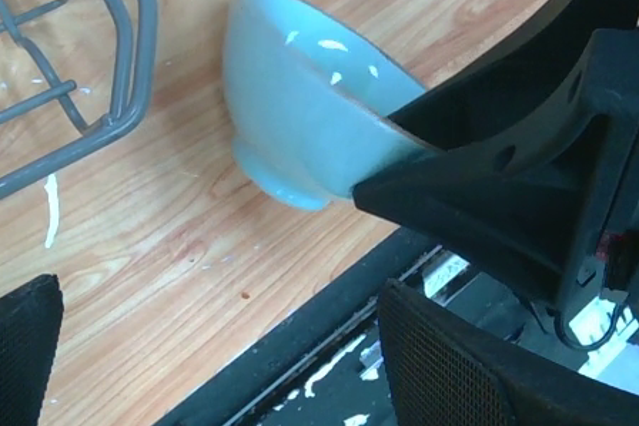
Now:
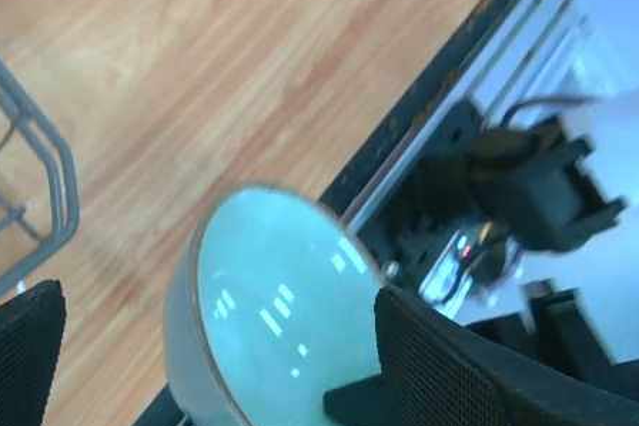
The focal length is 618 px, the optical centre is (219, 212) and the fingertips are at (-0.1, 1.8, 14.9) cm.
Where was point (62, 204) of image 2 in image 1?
[129, 93]
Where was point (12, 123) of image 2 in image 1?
out of view
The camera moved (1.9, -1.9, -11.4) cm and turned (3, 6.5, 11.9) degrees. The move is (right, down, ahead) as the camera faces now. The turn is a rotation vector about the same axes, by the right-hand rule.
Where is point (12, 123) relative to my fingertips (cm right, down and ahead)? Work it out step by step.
In image 1: out of view, so can't triangulate
Depth by eye ≈ 37.3 cm
Right of the camera = (x - centre x) × depth / focal length = (12 - 219) × 37.3 / 618 = -12.5 cm
Down from the camera = (y - centre y) × depth / focal length = (123 - 212) × 37.3 / 618 = -5.4 cm
From the fingertips = (right, down, depth) - fingertips = (-12.5, -5.4, 37.3) - (-0.1, 1.8, 14.9) = (-12.4, -7.2, 22.4) cm
Is that point where the fingertips would close? no
